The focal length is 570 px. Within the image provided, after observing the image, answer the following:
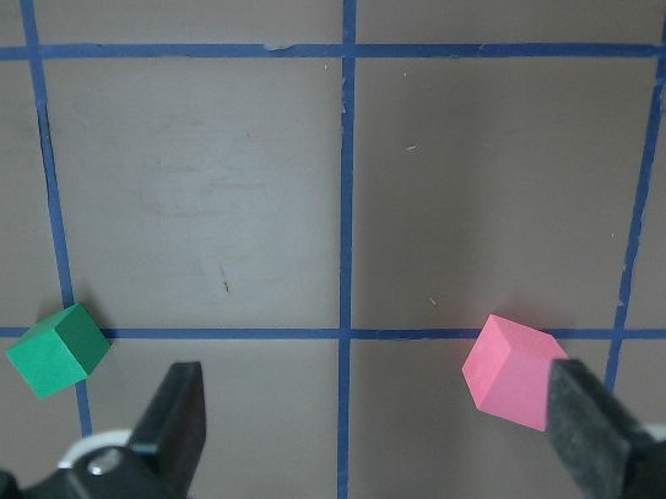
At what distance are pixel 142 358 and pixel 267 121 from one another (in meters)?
0.239

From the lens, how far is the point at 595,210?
0.465 meters

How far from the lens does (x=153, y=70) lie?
0.432m

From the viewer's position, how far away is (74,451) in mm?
545

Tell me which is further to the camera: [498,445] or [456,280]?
[498,445]

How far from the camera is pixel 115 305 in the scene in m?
0.497

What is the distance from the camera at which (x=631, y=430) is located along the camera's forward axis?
110 mm

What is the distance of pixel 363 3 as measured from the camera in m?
0.415

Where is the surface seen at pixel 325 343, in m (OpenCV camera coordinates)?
(-0.006, 0.083, 0.507)

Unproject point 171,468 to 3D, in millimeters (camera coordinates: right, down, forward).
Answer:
(-32, 44, 115)

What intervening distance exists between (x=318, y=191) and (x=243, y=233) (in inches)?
2.81

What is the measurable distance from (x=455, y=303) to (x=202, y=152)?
0.245 m

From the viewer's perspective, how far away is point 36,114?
0.443m

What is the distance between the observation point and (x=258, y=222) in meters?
0.471

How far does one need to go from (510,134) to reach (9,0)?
15.36 inches

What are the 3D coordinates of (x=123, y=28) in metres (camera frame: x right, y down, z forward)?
(-0.156, -0.164, 0.422)

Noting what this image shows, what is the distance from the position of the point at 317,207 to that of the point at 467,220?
0.124 m

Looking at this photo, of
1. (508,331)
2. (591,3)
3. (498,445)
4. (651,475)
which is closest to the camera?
(651,475)

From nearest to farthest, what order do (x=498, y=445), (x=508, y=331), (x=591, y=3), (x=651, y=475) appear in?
(x=651, y=475) → (x=591, y=3) → (x=508, y=331) → (x=498, y=445)

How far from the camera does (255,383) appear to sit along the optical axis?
520mm

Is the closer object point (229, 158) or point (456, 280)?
point (229, 158)

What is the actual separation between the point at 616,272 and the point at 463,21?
0.245 m
